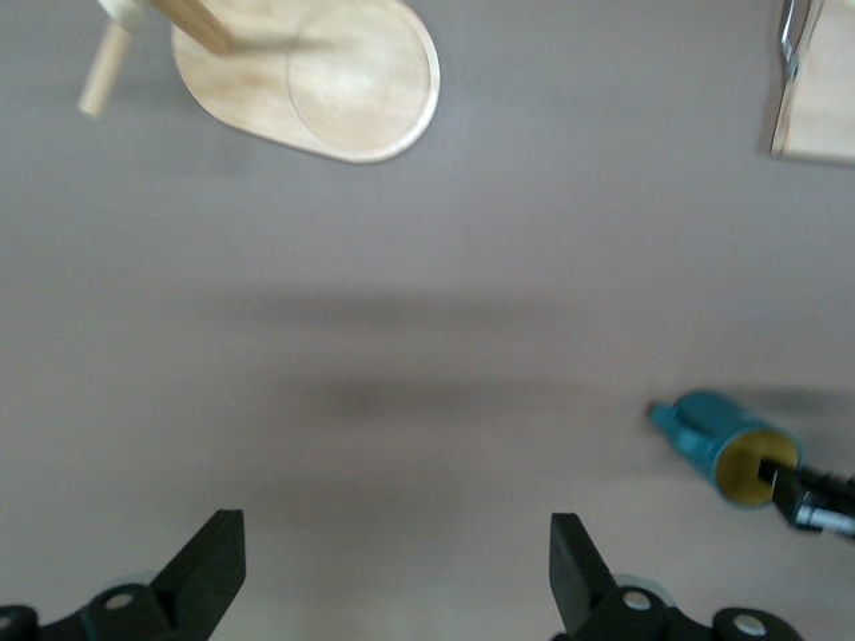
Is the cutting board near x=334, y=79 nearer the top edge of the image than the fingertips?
Yes.

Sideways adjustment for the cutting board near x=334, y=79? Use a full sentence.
The horizontal offset in the image from the tool tip to the cutting board near x=334, y=79 is 7.1 centimetres left.

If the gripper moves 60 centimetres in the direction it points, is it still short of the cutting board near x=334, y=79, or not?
No

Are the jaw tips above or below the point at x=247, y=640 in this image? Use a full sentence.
The jaw tips appear above the point at x=247, y=640 in the image.

